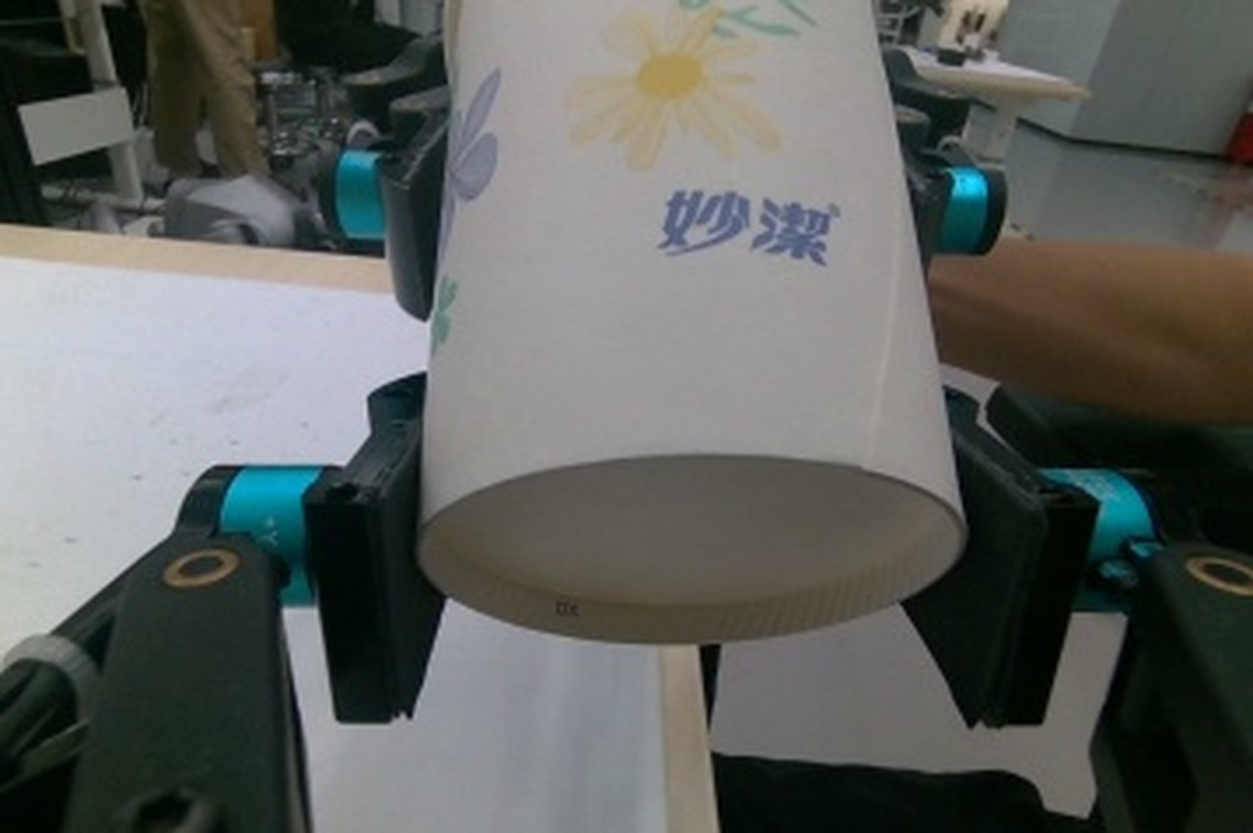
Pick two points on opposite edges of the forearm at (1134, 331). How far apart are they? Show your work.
Actual span ~ 7.2 cm
Edge pixels: (1129, 409), (1141, 245)
Span in pixels = sqrt((1141 - 1129)**2 + (409 - 245)**2) = 164 px
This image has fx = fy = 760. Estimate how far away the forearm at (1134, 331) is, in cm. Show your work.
Distance = focal length * actual span / span in pixels = 760 * 7.2 / 164 = 33.4 cm
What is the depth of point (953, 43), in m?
2.35
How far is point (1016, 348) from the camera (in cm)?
33.2
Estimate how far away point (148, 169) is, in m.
2.46
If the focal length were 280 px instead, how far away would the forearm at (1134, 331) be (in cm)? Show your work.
Distance = focal length * actual span / span in pixels = 280 * 7.2 / 164 = 12.3 cm
